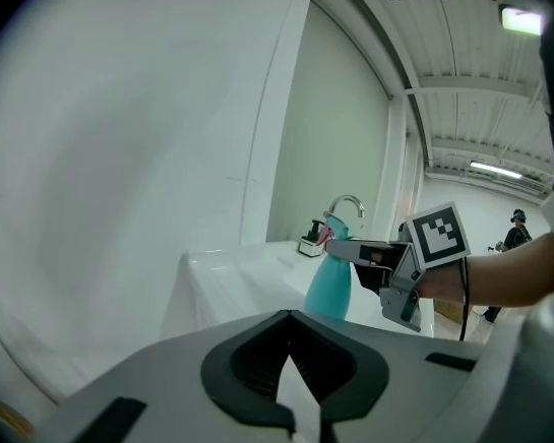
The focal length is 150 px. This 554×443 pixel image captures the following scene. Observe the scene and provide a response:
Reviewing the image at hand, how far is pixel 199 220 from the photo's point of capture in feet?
1.26

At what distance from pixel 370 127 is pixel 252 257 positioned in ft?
5.08

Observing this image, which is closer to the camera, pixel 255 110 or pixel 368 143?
pixel 255 110

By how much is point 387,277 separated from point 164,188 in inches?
18.84

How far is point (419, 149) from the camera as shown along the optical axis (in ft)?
7.92

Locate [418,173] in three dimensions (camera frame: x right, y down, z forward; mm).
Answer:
(3164, -1160, 2622)

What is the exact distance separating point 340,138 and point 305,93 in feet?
1.25

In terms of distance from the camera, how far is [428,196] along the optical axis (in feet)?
10.52

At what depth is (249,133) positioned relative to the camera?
0.41 metres

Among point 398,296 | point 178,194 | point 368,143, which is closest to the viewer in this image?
point 398,296

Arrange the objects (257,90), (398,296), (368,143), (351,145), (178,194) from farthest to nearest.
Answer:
(368,143) > (351,145) > (257,90) > (178,194) > (398,296)

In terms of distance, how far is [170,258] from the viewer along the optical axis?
350 mm

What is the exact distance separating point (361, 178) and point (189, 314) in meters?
1.46

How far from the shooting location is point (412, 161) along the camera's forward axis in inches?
81.54

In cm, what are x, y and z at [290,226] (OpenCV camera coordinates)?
(6.8, 2.3, 79.2)

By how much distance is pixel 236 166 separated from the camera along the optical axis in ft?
1.36

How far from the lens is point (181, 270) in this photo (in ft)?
1.22

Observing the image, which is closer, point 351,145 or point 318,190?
point 318,190

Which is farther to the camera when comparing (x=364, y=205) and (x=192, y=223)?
(x=364, y=205)

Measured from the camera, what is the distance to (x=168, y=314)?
356 mm

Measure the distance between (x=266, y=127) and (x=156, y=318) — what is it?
2.171ft

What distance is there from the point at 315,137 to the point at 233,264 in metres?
0.77

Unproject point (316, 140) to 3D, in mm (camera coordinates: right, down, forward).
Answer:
(215, -453, 789)
